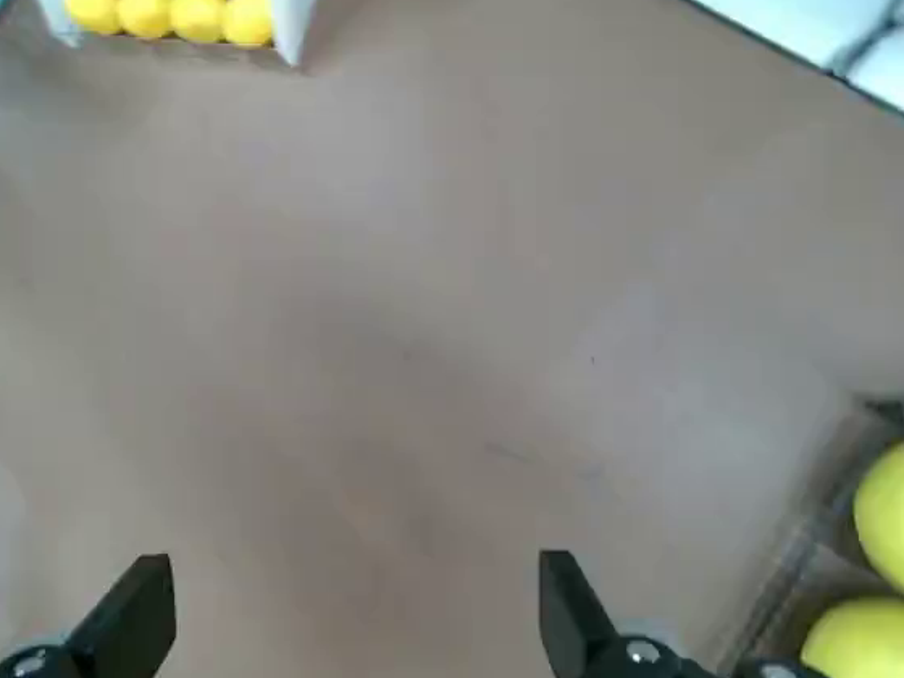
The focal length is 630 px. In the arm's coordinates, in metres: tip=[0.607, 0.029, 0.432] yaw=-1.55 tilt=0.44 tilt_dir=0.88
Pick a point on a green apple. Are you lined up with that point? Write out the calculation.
Green apple: at (857, 644)
Going straight down, the gripper lands at: (550, 472)
Error right in the picture ≈ 0.192 m
Error up in the picture ≈ -0.101 m
Picture right, in the arm's axes = (cos(yaw), sin(yaw)) = (cos(-1.55), sin(-1.55)) = (0.021, -1.000)
Picture up, in the arm's axes = (-sin(yaw), cos(yaw)) = (1.000, 0.021)
Move = error right × picture right + error up × picture up = 0.192 × (0.021, -1.000) + (-0.101) × (1.000, 0.021) = (-0.097, -0.194) m
Goal = tip + move = (0.607, 0.029) + (-0.097, -0.194) = (0.510, -0.165) m
Length of the move = √((-0.097)² + (-0.194)²) = 0.217 m
Lined up (within 0.02 m)? 0.217 ≥ 0.02, so no
